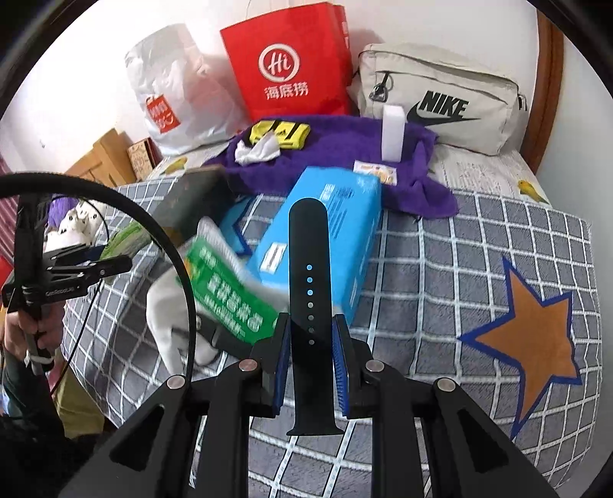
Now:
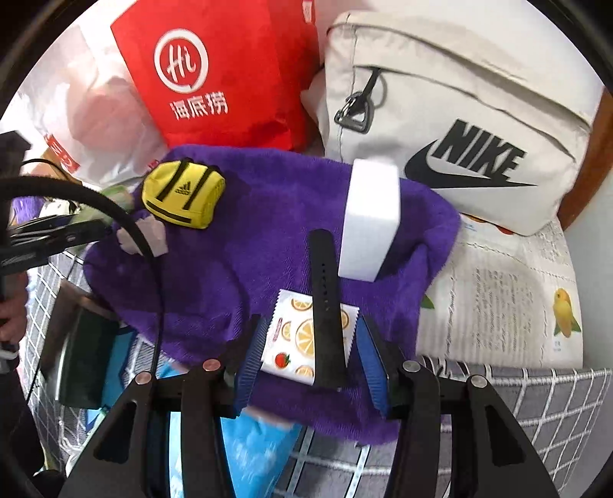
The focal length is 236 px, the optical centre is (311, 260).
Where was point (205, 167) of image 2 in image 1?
[294, 123]
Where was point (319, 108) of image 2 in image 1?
[358, 94]
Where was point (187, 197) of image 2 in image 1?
[285, 136]
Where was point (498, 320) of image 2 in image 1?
[476, 181]
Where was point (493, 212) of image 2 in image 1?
[461, 138]
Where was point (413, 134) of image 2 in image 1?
[408, 100]
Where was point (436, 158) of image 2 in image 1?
[421, 110]
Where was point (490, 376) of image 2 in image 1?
[477, 193]
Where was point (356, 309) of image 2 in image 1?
[395, 168]
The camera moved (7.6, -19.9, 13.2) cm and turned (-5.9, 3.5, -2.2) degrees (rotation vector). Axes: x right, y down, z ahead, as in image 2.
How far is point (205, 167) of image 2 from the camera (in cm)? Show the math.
Match in image 1: (294, 123)
Lens distortion: too large to triangulate
Depth ~ 23.7 cm
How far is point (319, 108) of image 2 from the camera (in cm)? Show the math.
Match in image 1: (358, 94)
Lens distortion: too large to triangulate
Depth ~ 21.5 cm
